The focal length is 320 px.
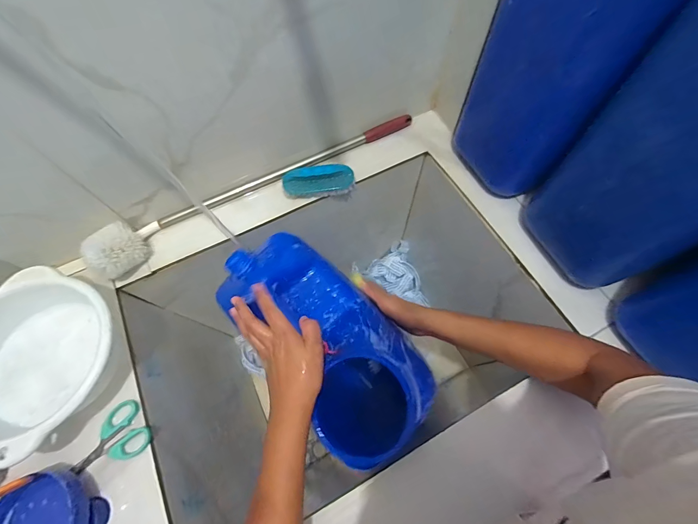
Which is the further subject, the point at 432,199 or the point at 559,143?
the point at 432,199

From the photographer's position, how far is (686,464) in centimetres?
18.2

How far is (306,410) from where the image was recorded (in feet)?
1.106

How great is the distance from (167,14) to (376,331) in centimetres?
42.8

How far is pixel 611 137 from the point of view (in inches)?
13.85

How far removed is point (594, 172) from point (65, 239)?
0.735 meters

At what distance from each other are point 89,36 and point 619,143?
56.6cm

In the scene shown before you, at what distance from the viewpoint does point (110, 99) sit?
38.1 cm

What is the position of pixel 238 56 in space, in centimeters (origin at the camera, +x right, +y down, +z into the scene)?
(-13.8, -25.8, 40.7)

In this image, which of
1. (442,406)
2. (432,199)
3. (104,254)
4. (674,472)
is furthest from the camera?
(442,406)

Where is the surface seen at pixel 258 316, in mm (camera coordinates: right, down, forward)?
(-109, 66, 389)

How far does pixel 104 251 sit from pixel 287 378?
348mm

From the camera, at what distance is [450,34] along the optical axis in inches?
20.20

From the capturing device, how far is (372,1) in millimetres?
531

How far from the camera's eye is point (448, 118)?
0.617 metres

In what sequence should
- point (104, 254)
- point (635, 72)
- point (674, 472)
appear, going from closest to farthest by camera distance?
1. point (674, 472)
2. point (635, 72)
3. point (104, 254)

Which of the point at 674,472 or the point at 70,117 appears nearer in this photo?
the point at 674,472

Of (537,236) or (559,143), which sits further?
(537,236)

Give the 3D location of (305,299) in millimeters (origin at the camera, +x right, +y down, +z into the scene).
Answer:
(-62, 53, 456)

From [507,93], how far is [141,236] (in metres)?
0.587

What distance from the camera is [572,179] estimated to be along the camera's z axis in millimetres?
411

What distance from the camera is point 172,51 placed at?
375 millimetres

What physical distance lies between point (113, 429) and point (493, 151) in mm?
667
